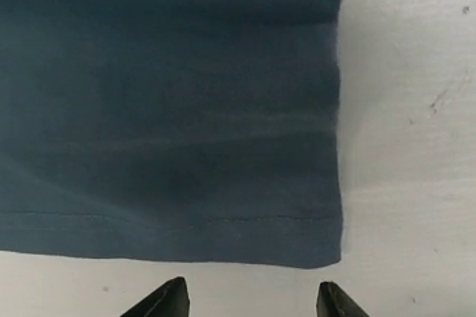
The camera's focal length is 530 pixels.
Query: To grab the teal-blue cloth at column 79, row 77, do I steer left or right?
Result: Left
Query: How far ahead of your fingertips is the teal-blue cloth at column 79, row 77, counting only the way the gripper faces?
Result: 1.8 inches
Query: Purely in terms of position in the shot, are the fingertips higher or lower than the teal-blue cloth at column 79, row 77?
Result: Lower
